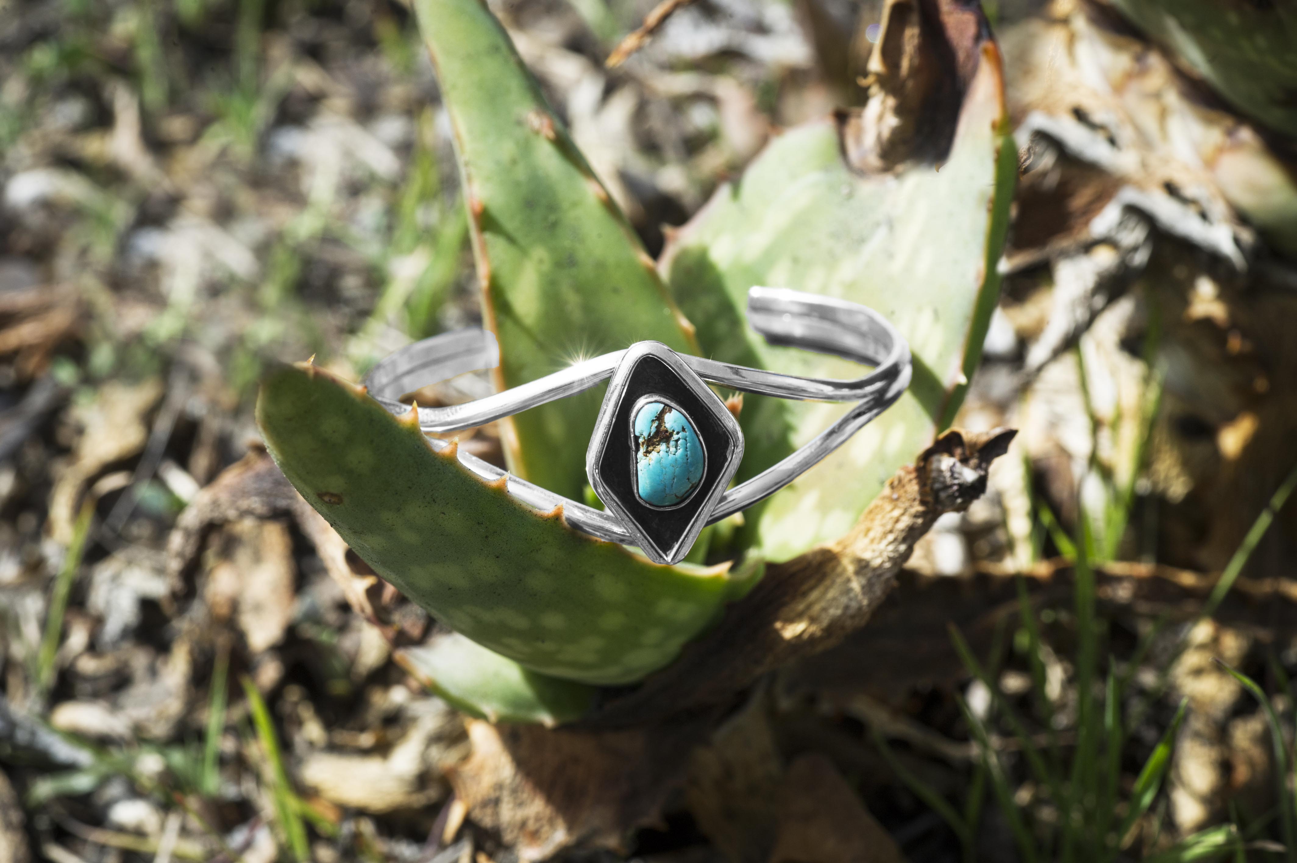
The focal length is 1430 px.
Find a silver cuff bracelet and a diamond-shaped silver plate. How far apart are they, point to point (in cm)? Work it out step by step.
Silver cuff bracelet: pixel (667, 417), depth ≈ 16.3 cm
Diamond-shaped silver plate: pixel (619, 448), depth ≈ 16.3 cm
Offset in the image plane ≈ 0.7 cm
Depth offset = 16.3 − 16.3 = 0.0 cm
Straight-line distance = √(offset in the image plane² + depth offset²) = √(0.7² + 0.0²) = 0.7 cm
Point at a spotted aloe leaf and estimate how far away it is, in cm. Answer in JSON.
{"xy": [864, 261], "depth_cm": 19.3}
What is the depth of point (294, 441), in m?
0.14
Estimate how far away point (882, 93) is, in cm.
18.8
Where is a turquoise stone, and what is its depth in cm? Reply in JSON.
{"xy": [666, 456], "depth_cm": 16.3}
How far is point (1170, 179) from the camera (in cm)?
21.4
